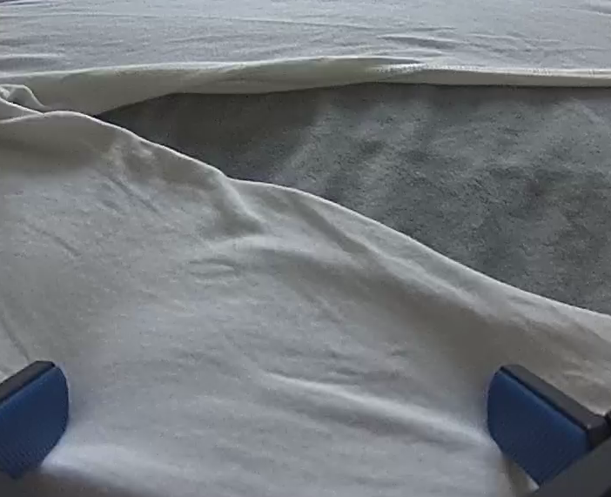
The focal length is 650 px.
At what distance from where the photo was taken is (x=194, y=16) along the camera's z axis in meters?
0.258

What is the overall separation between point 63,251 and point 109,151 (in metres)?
0.041

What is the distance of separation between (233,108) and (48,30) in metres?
0.102

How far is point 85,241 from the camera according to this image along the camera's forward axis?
0.177m

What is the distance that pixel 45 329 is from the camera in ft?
0.517

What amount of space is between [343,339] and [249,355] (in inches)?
0.92

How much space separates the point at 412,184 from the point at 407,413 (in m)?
0.077

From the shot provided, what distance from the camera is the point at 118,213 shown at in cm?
18.4

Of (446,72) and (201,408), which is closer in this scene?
(201,408)

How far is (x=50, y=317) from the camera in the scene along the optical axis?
0.526ft

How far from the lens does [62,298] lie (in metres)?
0.164

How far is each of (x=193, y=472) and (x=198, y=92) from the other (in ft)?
0.449

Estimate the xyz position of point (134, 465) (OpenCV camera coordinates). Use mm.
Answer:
(-37, 48, 133)

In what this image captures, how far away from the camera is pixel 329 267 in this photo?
17.1 cm

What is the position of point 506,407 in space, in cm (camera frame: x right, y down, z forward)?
(4.3, 3.5, 13.2)

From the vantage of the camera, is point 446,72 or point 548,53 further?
point 548,53

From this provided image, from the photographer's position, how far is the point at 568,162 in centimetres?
20.7

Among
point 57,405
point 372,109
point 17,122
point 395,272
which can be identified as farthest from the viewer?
point 372,109

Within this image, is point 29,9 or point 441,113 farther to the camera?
point 29,9

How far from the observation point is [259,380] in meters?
0.150

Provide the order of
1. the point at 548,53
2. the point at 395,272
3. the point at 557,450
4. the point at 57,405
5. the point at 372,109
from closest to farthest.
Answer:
the point at 557,450
the point at 57,405
the point at 395,272
the point at 372,109
the point at 548,53

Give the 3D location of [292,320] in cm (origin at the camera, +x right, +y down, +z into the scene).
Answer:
(-0.3, 1.8, 16.1)

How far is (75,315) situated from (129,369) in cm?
2.4
